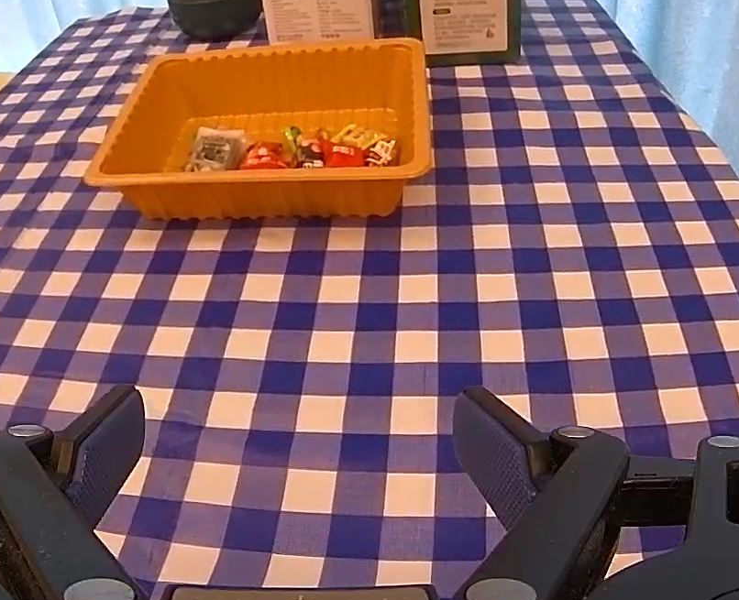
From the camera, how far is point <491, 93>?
26.5 inches
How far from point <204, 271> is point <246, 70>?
9.4 inches
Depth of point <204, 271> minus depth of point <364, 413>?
4.0 inches
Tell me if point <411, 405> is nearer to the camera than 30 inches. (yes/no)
yes
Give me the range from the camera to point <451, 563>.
13.4 inches
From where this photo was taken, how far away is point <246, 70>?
25.2 inches
